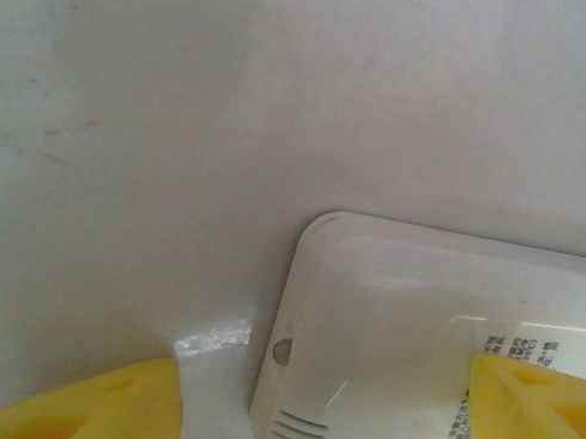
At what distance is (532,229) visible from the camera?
105mm

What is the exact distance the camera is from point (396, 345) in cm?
8.7

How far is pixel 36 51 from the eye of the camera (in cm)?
6.9

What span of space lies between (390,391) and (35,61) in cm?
8.0

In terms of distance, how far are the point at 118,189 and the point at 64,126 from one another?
0.041 ft

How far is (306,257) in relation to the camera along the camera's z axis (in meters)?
0.087

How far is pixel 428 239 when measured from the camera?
0.299ft

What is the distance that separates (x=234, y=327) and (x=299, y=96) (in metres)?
0.046

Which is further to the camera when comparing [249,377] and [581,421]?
[249,377]

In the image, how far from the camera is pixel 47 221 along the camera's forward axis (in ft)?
0.254

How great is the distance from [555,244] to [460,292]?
0.036 meters

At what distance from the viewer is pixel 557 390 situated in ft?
0.240

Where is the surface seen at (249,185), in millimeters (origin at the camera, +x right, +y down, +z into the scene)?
(-8, -6, 84)

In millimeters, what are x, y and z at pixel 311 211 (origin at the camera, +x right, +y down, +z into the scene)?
(3, -2, 89)

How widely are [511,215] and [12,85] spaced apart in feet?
0.317

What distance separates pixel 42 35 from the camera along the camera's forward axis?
0.224 ft

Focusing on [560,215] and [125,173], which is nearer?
[125,173]

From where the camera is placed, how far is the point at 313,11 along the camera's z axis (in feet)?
0.251

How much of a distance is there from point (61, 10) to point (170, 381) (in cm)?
6.4

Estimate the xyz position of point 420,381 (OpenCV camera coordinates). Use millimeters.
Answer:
(24, 31, 89)

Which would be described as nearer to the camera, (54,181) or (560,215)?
(54,181)
